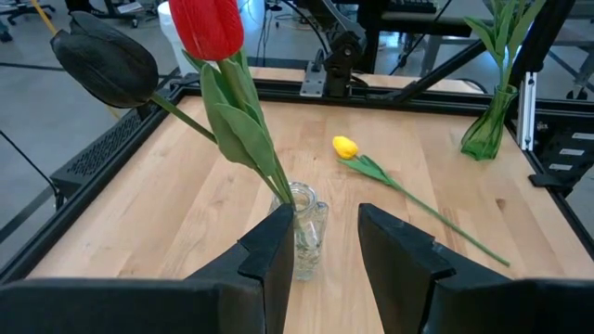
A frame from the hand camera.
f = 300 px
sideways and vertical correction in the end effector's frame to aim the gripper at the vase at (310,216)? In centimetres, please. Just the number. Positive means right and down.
[0.1, 9.6]
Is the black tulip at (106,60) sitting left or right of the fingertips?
left
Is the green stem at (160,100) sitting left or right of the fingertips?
left
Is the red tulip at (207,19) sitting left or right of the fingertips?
left
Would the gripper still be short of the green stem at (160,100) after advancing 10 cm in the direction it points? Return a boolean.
False
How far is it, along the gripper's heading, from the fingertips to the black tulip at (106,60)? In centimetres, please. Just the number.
5.5
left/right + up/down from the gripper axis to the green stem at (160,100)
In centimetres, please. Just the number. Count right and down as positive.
[-9.1, -3.4]
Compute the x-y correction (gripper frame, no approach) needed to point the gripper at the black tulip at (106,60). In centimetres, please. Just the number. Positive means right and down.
[-10.3, -5.6]
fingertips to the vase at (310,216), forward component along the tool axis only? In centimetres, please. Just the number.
18.0
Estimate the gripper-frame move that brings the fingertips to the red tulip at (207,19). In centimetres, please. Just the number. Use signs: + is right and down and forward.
[-5.9, -7.6, 7.7]
